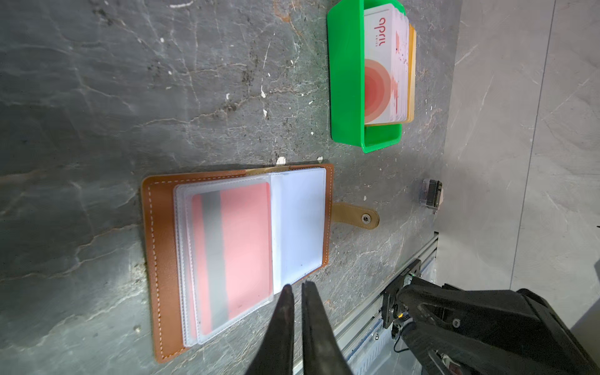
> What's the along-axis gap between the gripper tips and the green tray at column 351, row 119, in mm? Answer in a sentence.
The remaining forward travel before the fingers are even with the green tray at column 351, row 119 is 133 millimetres.
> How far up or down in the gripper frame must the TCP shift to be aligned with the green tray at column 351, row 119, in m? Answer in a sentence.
The up/down move of the end effector in its own frame that lines it up with the green tray at column 351, row 119 is 0.046 metres up.
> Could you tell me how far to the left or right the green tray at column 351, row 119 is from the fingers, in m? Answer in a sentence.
The sideways correction needed to align the end effector with the green tray at column 351, row 119 is 0.050 metres to the right.
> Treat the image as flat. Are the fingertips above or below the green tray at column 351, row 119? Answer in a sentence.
The fingertips appear below the green tray at column 351, row 119 in the image.
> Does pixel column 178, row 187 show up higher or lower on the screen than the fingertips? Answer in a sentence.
In the shot, pixel column 178, row 187 appears higher than the fingertips.
